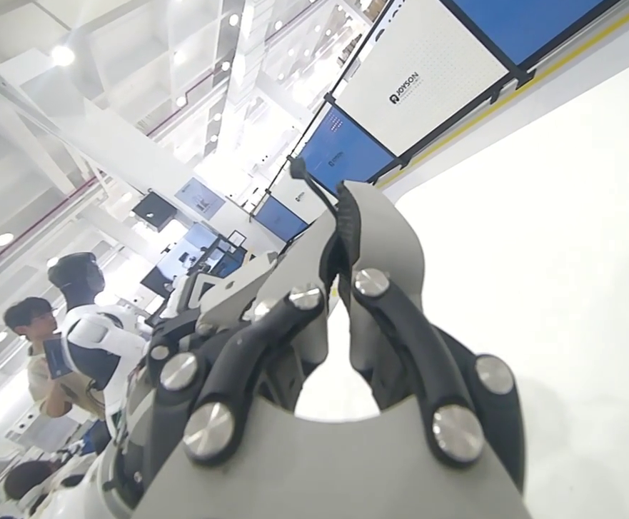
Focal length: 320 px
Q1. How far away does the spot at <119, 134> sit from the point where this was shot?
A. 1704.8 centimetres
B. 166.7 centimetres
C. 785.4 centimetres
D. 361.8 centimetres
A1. D

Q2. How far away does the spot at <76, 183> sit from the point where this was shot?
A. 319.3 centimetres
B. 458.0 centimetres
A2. B

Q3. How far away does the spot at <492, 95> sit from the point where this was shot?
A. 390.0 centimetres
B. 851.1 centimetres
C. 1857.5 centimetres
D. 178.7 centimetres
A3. D

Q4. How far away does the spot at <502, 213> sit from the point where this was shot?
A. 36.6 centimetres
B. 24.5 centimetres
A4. A

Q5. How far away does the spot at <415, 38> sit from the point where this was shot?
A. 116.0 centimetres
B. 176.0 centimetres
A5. B

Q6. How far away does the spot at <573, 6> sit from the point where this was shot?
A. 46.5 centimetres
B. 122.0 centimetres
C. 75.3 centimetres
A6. B

